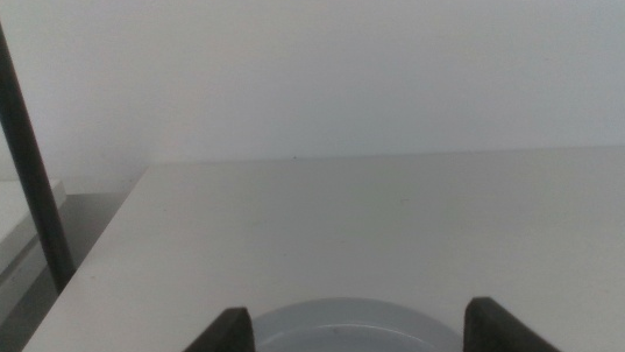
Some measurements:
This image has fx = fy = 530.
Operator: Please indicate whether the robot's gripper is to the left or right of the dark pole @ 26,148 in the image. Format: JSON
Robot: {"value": "right"}
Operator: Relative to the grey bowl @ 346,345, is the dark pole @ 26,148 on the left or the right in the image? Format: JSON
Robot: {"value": "left"}
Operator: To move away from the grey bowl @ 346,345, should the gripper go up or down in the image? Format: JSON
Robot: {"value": "up"}
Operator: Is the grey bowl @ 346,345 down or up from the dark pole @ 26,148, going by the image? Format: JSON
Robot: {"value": "down"}
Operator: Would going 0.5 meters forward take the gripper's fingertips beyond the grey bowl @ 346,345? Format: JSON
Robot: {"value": true}
